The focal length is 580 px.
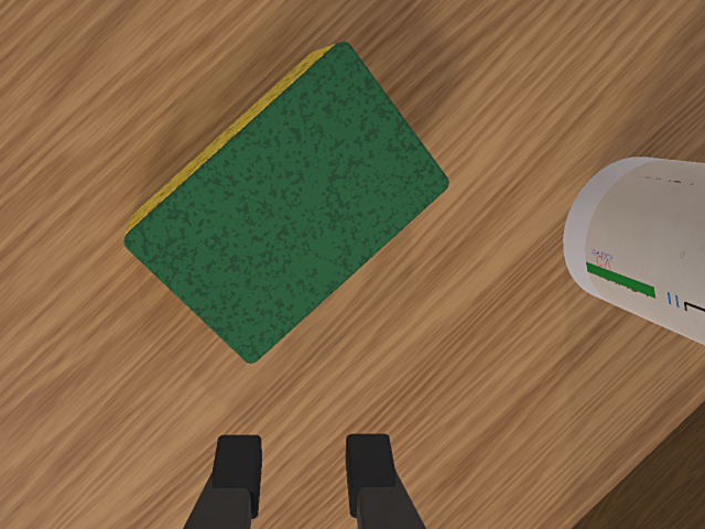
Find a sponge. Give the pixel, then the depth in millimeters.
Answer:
(286,202), 190 millimeters

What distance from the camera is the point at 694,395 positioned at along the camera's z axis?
0.326 meters

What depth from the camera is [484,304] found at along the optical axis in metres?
0.271

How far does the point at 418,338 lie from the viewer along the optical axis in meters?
0.265

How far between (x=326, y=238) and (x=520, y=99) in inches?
4.42

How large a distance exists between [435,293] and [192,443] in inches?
4.90

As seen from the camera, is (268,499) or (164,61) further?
(268,499)

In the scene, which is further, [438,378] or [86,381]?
[438,378]

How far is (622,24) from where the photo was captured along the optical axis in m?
0.255

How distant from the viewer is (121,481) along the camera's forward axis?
23.9 cm

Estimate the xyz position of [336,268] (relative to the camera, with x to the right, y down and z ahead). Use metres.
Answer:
(-0.006, 0.001, 0.201)

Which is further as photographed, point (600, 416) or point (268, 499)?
point (600, 416)

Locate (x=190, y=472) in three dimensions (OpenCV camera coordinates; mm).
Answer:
(-71, 90, 248)

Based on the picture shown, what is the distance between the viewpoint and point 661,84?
269 millimetres

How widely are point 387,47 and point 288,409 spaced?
0.156m

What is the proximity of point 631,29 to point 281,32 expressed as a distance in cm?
15.2

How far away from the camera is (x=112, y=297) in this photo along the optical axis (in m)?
0.218

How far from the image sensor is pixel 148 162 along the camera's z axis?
210 millimetres
